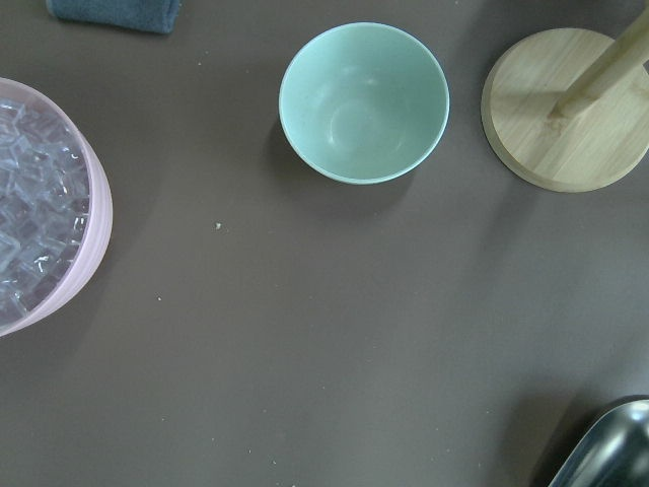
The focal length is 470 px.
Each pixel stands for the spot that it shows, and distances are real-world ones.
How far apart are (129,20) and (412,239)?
1.093ft

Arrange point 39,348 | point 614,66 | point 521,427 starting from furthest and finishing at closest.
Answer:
point 39,348 → point 521,427 → point 614,66

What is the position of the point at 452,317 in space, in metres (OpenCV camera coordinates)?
(0.108, 0.064, 0.398)

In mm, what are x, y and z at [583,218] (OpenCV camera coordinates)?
(223, -20, 405)

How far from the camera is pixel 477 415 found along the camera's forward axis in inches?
15.21

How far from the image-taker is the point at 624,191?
40.7 centimetres

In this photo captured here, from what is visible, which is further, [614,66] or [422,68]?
[422,68]

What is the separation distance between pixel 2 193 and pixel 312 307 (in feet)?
0.890

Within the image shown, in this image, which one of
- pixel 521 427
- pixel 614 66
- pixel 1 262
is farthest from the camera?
pixel 521 427

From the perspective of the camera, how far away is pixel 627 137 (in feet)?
1.318

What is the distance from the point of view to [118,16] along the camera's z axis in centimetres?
44.1

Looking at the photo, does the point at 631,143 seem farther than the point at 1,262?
Yes

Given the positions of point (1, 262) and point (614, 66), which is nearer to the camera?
point (614, 66)

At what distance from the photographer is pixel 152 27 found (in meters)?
0.439

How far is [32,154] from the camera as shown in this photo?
0.368m

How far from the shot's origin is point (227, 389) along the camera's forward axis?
399 millimetres

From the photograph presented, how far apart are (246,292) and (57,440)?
204 mm

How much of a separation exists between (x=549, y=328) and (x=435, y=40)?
0.906 ft

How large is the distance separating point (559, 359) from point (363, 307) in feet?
0.549

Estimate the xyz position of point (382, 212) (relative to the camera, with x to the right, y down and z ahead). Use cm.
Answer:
(5.0, -2.6, 41.4)

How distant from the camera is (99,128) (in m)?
0.438

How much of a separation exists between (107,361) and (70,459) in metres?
0.086

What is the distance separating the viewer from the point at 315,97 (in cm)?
40.6
